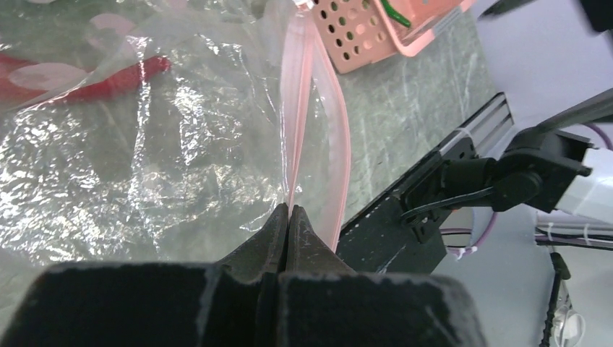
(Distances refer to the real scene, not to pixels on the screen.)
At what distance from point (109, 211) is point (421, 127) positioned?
0.370 metres

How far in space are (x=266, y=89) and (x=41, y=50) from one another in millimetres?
155

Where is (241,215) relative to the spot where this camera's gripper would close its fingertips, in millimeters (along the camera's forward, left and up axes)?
(107, 47, -16)

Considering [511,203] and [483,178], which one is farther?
[483,178]

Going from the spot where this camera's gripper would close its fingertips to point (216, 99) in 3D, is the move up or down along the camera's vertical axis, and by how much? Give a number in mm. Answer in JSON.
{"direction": "up", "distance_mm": 79}

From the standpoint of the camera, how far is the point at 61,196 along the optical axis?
0.189 metres

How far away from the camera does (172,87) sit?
231mm

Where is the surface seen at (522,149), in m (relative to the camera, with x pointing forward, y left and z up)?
(0.323, -0.227, 0.027)

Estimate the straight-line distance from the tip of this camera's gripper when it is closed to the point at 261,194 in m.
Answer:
0.123

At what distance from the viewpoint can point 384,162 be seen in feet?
1.212

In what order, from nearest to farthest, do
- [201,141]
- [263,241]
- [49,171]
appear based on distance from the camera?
[263,241], [49,171], [201,141]

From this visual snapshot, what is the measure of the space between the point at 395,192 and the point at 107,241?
293mm

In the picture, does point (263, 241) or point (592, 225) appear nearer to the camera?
point (263, 241)

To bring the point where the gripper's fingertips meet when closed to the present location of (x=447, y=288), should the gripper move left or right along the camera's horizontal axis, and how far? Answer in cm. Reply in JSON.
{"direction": "right", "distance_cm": 2.1}

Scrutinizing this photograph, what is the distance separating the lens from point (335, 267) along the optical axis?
0.258 feet

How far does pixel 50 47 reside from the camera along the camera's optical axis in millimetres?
192

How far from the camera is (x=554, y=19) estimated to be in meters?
0.487

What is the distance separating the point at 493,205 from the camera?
1.163ft

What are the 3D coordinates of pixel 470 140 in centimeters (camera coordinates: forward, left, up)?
(48.2, -25.7, 5.4)

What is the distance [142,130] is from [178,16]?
9.6 cm

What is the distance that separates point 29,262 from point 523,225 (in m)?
0.713

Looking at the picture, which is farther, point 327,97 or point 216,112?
point 327,97

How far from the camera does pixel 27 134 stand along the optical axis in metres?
0.182

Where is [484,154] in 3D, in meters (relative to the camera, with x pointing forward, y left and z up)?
(0.521, -0.301, 0.036)

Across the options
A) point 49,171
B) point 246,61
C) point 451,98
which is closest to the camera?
point 49,171

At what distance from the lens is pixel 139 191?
215 millimetres

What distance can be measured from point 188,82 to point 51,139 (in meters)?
0.096
